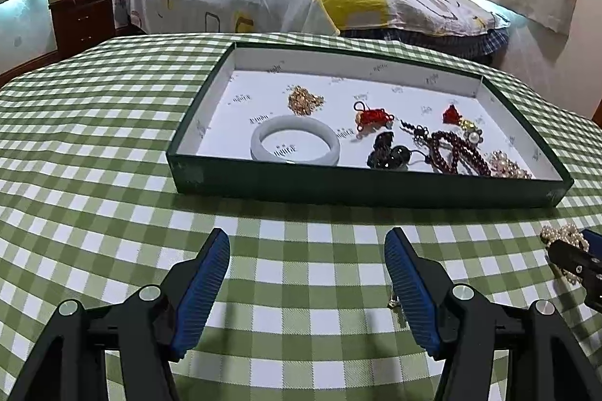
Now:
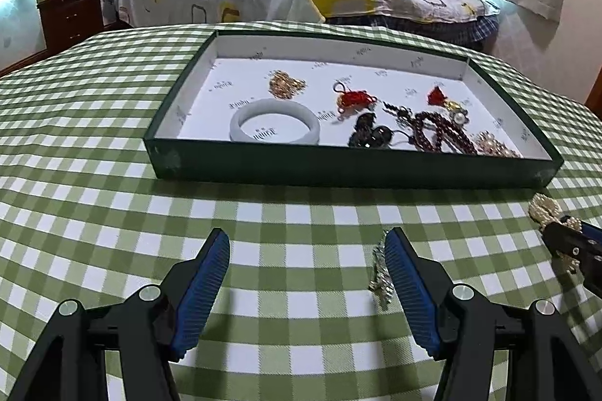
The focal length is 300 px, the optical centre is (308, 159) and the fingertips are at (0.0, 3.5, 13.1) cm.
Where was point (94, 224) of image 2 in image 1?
[113, 237]
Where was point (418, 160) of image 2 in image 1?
[435, 181]
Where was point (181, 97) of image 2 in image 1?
[201, 110]
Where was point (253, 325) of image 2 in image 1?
[276, 341]
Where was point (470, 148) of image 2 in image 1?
[484, 168]
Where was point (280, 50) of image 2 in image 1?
[298, 64]
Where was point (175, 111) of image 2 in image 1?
[196, 124]
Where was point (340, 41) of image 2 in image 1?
[357, 57]
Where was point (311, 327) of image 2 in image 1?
[332, 343]
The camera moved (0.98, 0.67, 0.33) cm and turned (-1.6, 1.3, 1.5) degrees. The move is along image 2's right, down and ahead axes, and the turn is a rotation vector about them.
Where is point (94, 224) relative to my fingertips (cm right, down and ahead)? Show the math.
In image 1: (113, 237)
Lens distortion: too large to triangulate
Estimated depth ≈ 14.9 cm
Right of the camera ≈ -13.3 cm
Down from the camera ≈ 4.0 cm
From the fingertips = (right, down, depth) - fingertips = (-13.3, 4.0, 14.9) - (0.0, 3.5, 13.1) = (-13.3, 0.5, 1.8) cm
Between the fingers? no
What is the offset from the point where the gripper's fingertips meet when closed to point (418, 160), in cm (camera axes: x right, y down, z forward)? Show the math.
In image 1: (435, 181)
Lens distortion: too large to triangulate
Estimated depth ≈ 17.9 cm
Right of the camera ≈ 6.9 cm
Down from the camera ≈ 0.0 cm
From the fingertips = (right, down, depth) - fingertips = (6.9, 0.0, 17.9) - (0.0, 3.5, 13.1) = (6.9, -3.5, 4.8) cm
Between the fingers? no
